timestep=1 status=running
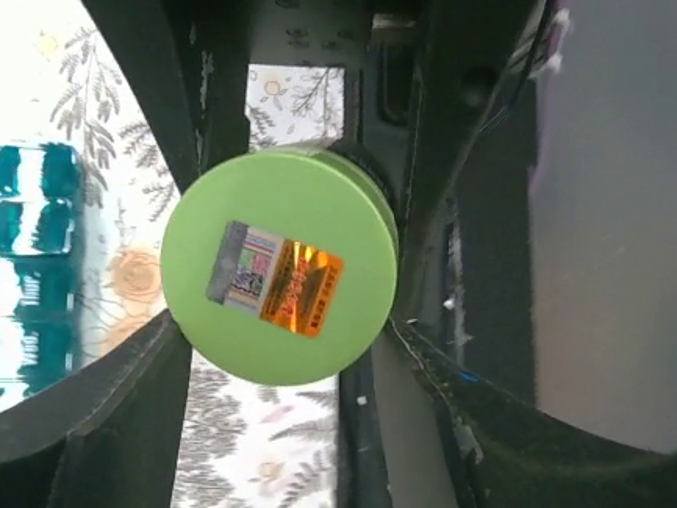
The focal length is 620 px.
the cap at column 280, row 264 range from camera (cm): 12
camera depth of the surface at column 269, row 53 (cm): 19
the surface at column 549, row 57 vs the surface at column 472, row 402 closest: surface at column 472, row 402
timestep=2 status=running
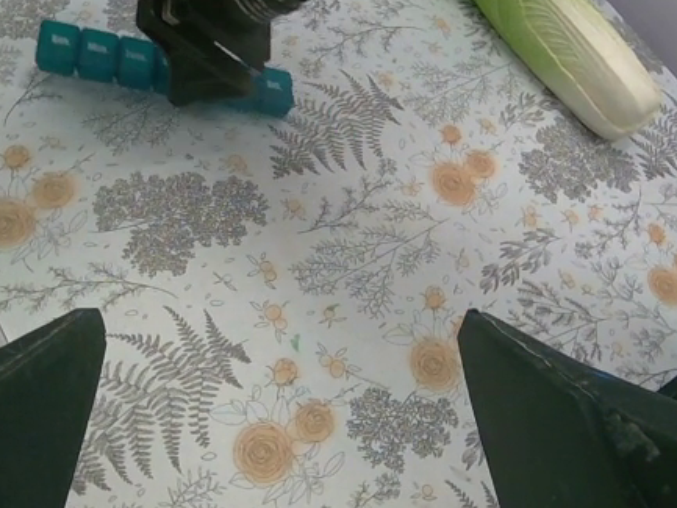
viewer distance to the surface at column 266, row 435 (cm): 40
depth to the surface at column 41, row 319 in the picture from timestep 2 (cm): 39
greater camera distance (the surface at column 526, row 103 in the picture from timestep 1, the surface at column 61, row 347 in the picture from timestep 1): surface at column 526, row 103 in the picture from timestep 1
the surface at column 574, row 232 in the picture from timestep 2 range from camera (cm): 57
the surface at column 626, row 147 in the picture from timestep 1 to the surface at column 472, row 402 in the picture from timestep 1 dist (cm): 42
